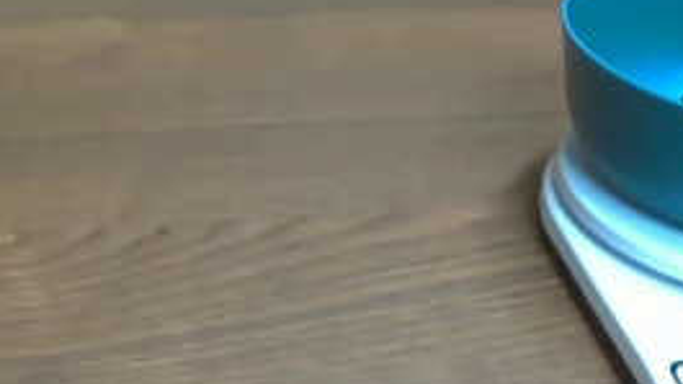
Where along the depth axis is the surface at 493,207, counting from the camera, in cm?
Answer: 40.9
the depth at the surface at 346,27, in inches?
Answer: 22.9
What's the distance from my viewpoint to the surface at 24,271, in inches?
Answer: 14.3
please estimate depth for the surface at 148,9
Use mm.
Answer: 599
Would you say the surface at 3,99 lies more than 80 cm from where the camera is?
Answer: No.
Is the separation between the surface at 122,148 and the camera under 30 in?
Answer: Yes.
